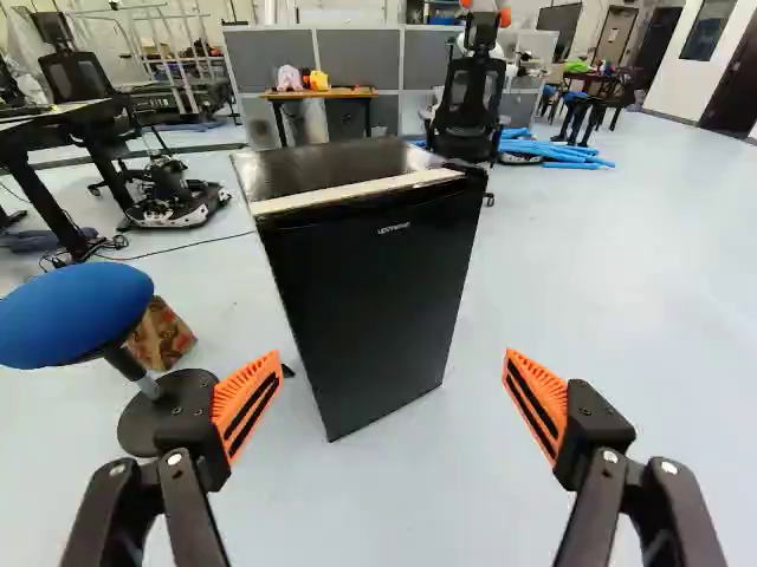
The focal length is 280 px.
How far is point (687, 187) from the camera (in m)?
2.710
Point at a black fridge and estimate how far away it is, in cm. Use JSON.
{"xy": [402, 253], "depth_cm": 57.5}
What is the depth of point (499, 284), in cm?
156.2
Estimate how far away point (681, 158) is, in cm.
348.1
